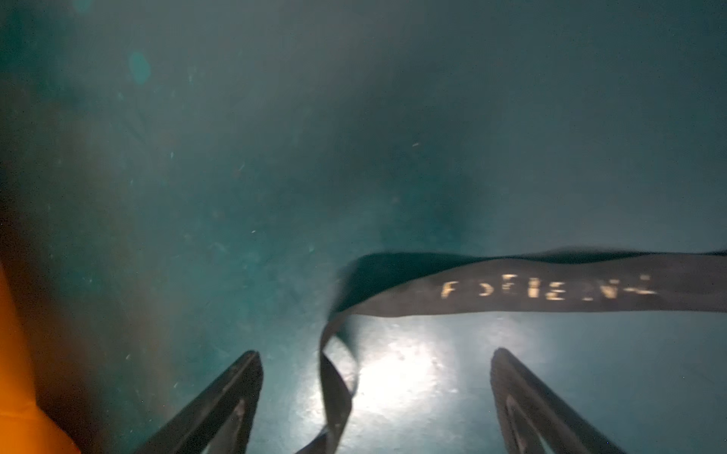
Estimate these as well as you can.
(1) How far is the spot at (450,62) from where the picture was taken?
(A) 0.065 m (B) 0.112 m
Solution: B
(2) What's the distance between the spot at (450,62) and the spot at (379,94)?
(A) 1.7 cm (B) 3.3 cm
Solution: B
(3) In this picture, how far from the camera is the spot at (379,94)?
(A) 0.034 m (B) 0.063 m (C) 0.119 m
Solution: C
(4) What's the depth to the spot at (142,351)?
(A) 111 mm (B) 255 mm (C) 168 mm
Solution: C
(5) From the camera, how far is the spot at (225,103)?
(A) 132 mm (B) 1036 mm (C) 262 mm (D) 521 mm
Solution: A
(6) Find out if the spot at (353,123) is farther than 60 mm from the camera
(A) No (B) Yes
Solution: B
